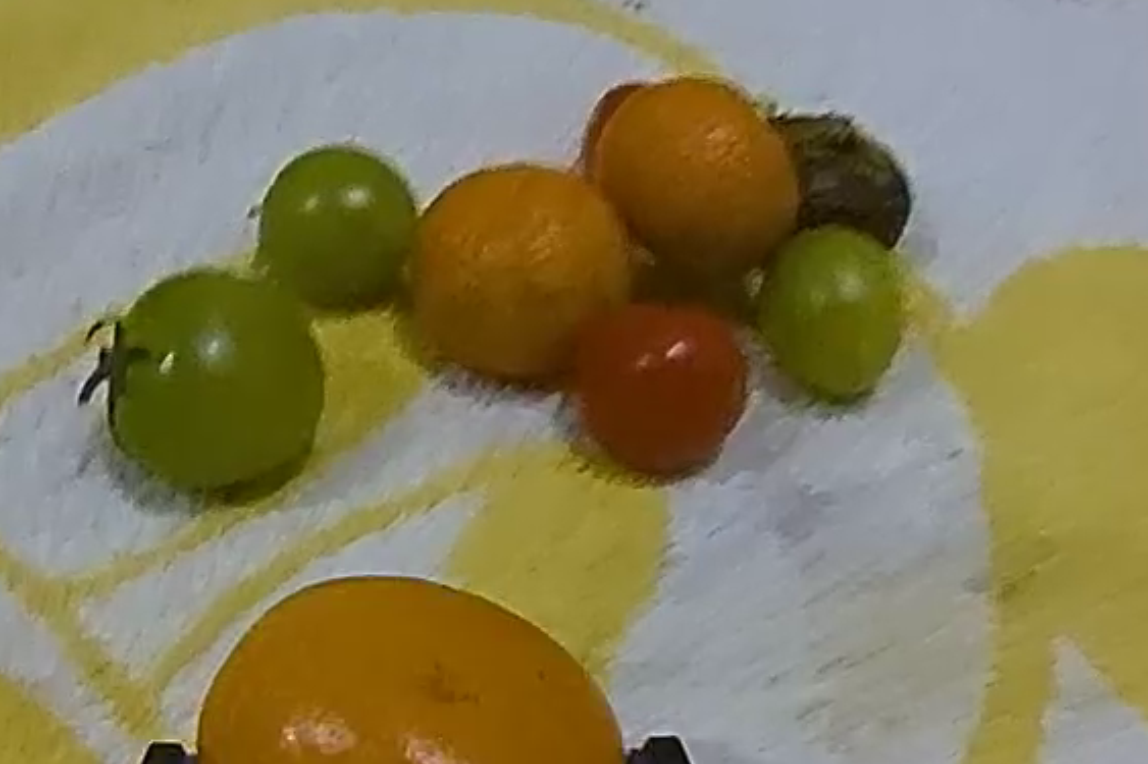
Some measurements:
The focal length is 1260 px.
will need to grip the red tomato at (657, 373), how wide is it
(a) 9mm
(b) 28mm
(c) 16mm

(b)

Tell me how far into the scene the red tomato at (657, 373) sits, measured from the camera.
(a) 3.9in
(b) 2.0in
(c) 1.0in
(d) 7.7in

(d)

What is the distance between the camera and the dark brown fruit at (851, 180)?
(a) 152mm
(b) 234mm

(b)

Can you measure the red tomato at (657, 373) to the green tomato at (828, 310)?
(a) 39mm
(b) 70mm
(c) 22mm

(a)

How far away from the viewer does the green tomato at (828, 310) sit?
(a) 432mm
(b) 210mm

(b)

